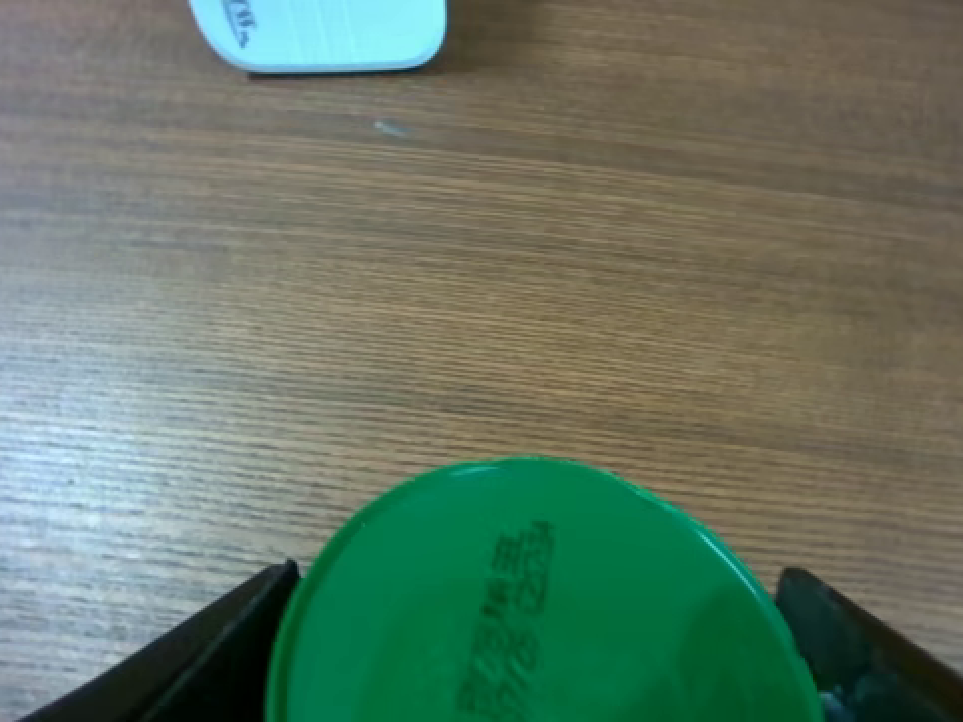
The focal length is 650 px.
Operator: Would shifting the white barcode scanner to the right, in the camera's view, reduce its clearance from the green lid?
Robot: yes
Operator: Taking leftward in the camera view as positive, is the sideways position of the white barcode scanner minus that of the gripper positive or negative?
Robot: positive
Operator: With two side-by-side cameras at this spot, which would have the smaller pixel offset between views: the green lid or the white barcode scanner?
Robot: the white barcode scanner
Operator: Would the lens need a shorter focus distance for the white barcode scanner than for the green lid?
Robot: no
